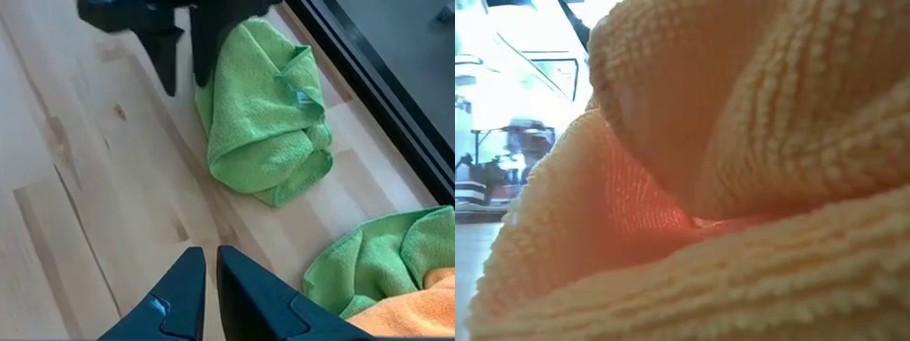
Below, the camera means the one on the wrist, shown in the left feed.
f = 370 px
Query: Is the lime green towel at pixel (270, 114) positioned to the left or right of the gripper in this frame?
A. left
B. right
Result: B
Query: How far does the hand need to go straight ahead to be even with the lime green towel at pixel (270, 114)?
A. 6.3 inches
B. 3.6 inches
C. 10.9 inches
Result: C
